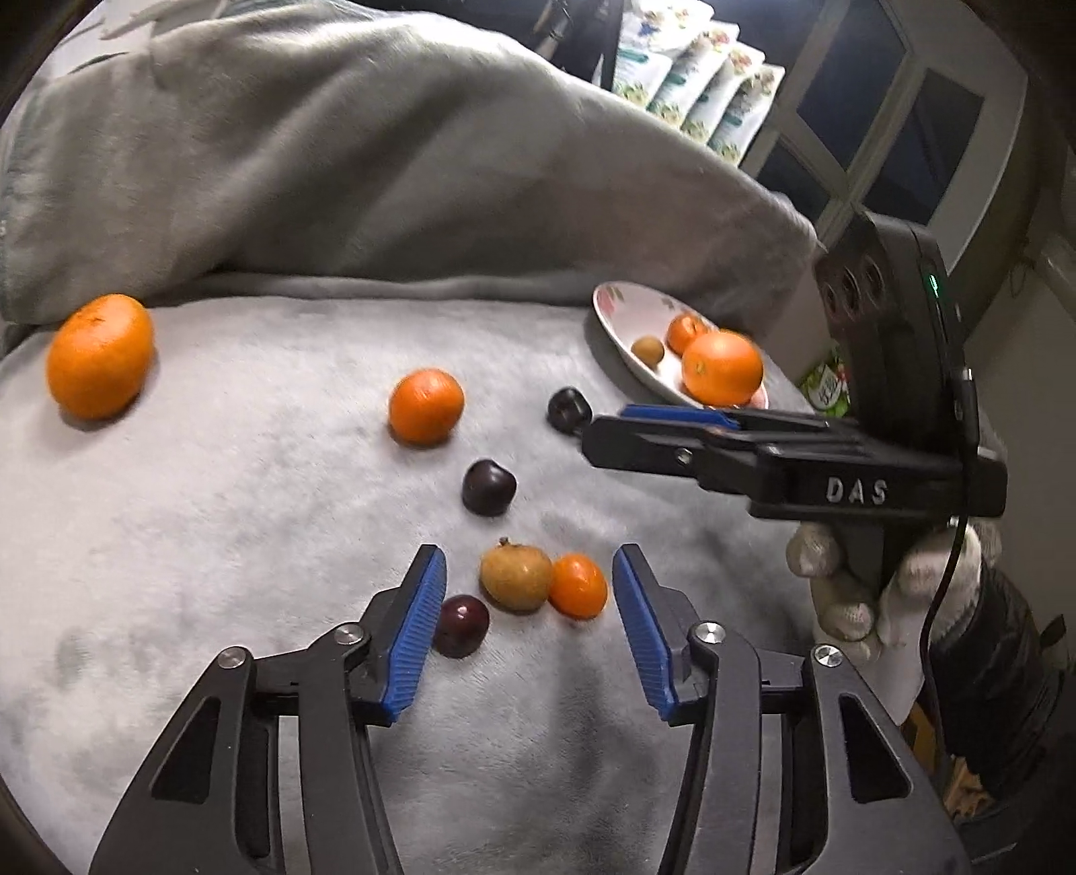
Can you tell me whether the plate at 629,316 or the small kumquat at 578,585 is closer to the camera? the small kumquat
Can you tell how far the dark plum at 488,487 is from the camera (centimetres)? roughly 18.1 cm
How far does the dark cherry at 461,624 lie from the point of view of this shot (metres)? roughly 0.134 m
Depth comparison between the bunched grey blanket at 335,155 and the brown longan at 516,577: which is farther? the bunched grey blanket
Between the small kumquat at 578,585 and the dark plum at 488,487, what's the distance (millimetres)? roughly 58 mm
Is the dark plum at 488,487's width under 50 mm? yes
